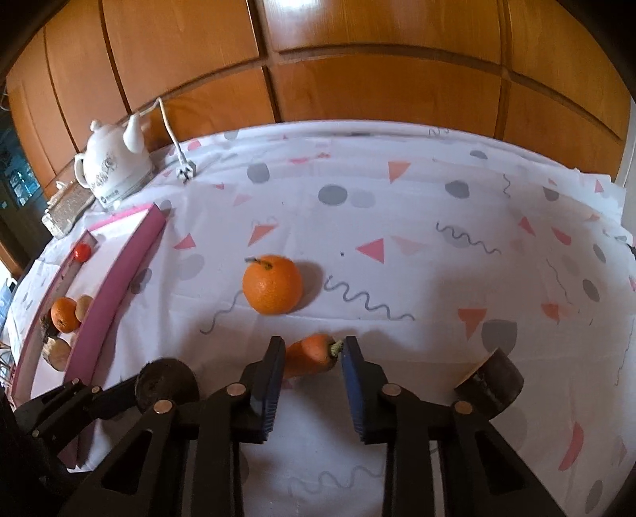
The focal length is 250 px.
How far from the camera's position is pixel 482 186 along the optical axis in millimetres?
215

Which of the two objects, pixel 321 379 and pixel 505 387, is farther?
pixel 321 379

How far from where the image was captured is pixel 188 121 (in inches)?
15.23

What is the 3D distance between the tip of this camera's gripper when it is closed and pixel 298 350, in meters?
0.01

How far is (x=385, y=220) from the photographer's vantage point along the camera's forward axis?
0.707ft

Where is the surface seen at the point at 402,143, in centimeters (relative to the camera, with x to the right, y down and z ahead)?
(12.9, -19.3, 29.8)

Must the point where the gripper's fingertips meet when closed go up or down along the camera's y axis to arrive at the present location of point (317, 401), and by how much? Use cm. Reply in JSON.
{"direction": "down", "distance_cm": 3.3}

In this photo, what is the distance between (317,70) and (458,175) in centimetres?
27.2

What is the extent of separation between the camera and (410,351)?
137mm

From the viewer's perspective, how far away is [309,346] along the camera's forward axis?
118 mm

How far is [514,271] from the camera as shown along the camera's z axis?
159mm

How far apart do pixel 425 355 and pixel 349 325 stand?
0.173 ft

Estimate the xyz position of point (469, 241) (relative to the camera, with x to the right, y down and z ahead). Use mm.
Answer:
(141, -32, 187)

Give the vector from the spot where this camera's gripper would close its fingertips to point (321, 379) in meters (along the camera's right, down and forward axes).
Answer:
(0.004, 0.023, 0.005)

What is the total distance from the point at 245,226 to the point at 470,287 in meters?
0.21

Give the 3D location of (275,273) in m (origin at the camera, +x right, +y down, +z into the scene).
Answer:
(-0.023, -0.002, 0.150)

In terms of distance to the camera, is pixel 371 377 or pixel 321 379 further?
pixel 321 379

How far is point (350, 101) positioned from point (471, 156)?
20.7 centimetres

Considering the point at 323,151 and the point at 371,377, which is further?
the point at 323,151

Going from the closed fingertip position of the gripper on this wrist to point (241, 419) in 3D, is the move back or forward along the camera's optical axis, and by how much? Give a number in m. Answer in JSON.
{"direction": "back", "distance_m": 0.063}

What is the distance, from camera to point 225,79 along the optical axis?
1.020ft

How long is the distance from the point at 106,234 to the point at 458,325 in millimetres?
447

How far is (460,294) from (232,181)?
285 mm

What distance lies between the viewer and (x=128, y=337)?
6.33 inches

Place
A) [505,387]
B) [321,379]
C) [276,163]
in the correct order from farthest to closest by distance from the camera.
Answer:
[276,163] > [321,379] > [505,387]

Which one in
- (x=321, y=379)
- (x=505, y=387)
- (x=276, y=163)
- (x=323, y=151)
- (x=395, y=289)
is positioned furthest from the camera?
(x=323, y=151)

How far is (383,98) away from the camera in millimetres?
298
